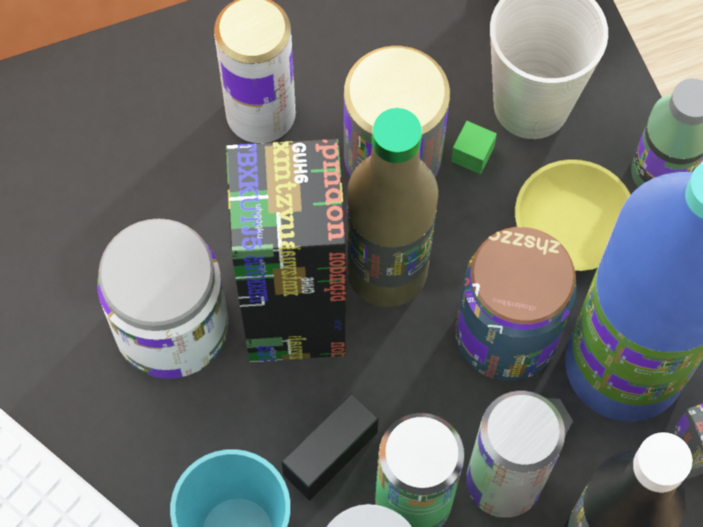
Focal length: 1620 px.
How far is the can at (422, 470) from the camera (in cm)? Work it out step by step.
Physical size ≈ 5.1 cm
Endpoints: (379, 459), (458, 480)
Apparent size = sqrt((458 - 379)^2 + (480 - 459)^2) = 82 px
Depth = focal length * physical size / apparent size = 1620 * 5.1 / 82 = 100.8 cm
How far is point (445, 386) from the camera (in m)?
1.169
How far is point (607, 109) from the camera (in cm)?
125.2
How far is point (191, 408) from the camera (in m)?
1.161
